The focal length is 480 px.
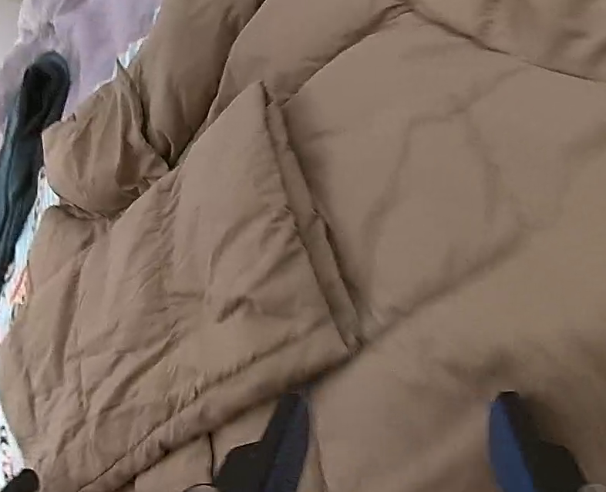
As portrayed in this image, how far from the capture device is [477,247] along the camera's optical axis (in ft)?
0.434

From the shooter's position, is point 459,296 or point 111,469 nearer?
point 459,296

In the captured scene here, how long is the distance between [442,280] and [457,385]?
3.2cm

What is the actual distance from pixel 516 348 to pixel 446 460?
0.126 feet

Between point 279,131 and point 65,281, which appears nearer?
point 279,131

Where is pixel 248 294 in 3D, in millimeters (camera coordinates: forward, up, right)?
(183, -18, -21)

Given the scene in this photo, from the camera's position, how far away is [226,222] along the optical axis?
20.0 cm

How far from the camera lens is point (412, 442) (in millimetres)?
129

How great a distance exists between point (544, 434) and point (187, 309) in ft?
0.533

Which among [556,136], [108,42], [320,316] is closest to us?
[556,136]

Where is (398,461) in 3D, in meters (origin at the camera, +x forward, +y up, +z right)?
(0.130, -0.065, 0.027)

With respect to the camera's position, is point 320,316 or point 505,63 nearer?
point 505,63

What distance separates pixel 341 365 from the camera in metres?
0.160

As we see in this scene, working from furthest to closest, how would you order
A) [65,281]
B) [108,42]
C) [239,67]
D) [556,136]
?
[108,42]
[65,281]
[239,67]
[556,136]

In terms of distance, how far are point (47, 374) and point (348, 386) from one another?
255 millimetres

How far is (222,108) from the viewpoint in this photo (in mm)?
255

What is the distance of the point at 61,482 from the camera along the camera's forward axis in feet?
0.891

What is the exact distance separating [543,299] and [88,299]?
0.260 metres

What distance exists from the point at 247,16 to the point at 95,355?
0.208 metres

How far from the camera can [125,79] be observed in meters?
0.284

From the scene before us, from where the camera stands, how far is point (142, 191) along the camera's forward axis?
29.7 cm

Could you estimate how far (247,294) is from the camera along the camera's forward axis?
0.604 feet

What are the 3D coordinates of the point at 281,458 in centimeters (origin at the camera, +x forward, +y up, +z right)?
(9.2, -4.4, -0.6)
